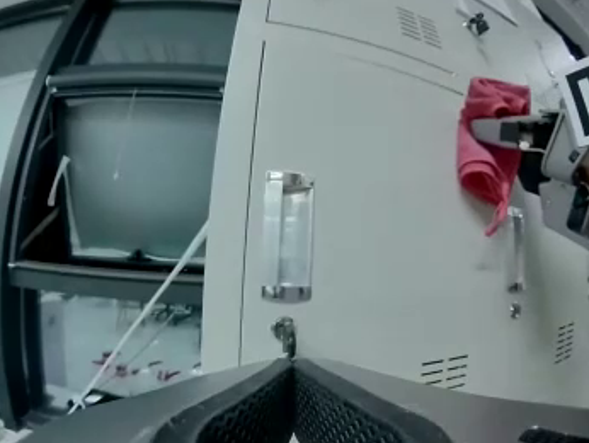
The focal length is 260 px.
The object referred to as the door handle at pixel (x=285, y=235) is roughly 11 cm long.
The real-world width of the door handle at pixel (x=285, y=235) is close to 4 cm.
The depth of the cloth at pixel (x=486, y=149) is 23 cm.
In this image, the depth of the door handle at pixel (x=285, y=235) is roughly 21 cm.
